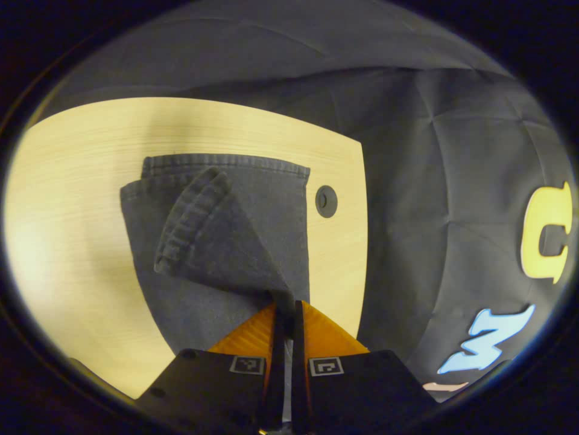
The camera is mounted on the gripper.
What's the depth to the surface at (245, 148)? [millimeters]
250 mm.

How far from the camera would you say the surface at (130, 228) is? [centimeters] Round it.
15 cm.

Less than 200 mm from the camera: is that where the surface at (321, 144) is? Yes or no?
No.

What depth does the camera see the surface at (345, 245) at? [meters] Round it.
0.41 m.

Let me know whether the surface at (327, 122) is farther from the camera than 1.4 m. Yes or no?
No.

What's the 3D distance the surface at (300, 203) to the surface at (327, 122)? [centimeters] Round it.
74 cm.

